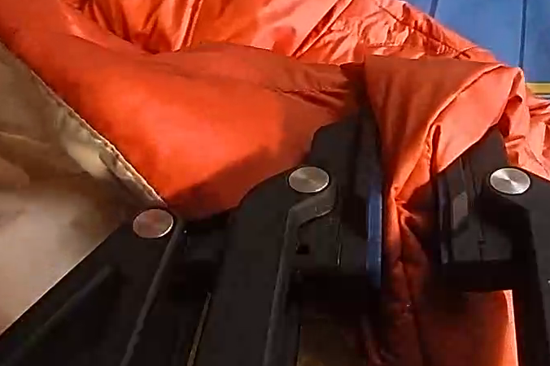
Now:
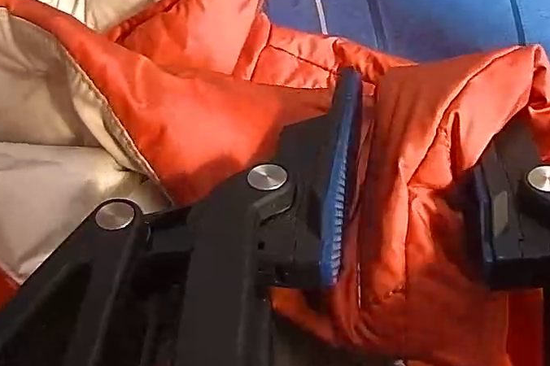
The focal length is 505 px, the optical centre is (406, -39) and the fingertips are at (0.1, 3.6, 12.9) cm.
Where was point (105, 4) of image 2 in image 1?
out of view
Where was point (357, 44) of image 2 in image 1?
[418, 8]
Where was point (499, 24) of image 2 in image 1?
[513, 12]
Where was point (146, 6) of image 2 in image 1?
out of view
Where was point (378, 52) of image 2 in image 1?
[432, 18]
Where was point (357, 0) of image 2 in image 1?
out of view
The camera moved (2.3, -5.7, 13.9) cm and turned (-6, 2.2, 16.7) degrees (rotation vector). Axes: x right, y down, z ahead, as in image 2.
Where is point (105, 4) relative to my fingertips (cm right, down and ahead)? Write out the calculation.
Same point in image 1: out of view, so can't triangulate
Depth: about 23.9 cm
Right of the camera: about -16.4 cm
Down from the camera: about 2.4 cm
From the fingertips = (right, down, depth) - fingertips = (-16.4, 2.4, 23.9) - (0.1, 3.6, 12.9) = (-16.5, -1.2, 11.0) cm
Would the fingertips close on that exact spot? no
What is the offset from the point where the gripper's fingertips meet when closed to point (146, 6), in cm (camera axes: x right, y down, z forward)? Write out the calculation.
Same point in image 1: out of view, so can't triangulate
Depth: about 22.7 cm
Right of the camera: about -13.0 cm
Down from the camera: about 2.2 cm
From the fingertips = (right, down, depth) - fingertips = (-13.0, 2.2, 22.7) - (0.1, 3.6, 12.9) = (-13.1, -1.4, 9.8) cm
Would the fingertips close on that exact spot? no
